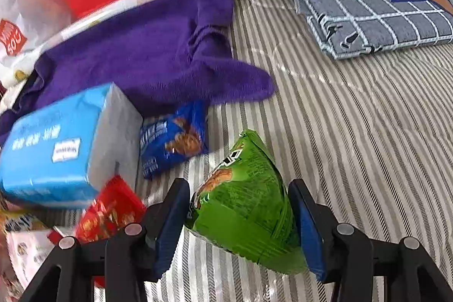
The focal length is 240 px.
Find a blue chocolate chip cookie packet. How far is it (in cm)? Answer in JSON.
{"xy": [177, 137], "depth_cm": 17.2}
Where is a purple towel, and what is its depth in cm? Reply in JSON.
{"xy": [166, 51], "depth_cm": 26.1}
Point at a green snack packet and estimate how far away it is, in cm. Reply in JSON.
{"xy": [241, 209], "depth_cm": 8.7}
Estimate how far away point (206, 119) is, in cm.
19.3
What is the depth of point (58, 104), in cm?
15.7
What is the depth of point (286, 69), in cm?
21.6
